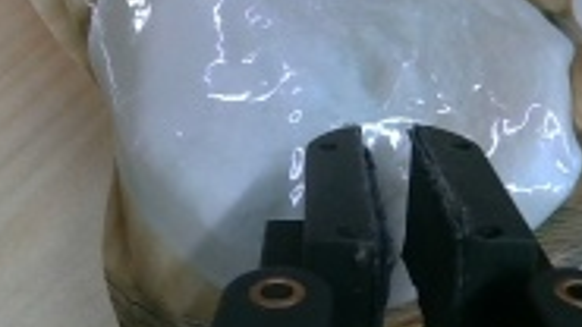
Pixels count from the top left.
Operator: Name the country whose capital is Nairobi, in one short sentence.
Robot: Nairobi is the capital of Kenya.
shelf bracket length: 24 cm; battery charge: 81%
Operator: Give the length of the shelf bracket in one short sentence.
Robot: The shelf bracket is 24 cm long.
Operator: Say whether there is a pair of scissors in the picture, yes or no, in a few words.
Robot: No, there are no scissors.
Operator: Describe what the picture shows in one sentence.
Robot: A dark two-jawed gripper is positioned over a shiny, whitish object with brownish edges, with a light wood-like surface at the left.
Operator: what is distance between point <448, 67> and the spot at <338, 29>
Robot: 18 mm.
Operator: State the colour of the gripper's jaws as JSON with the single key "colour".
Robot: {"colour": "black"}
